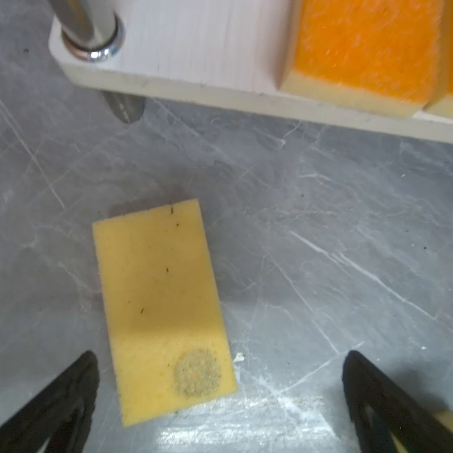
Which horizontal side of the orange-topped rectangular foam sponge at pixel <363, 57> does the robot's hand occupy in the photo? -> left
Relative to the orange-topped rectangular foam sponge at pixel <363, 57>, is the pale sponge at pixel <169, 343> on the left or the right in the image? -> left
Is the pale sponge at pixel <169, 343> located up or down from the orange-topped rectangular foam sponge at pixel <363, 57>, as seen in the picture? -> down
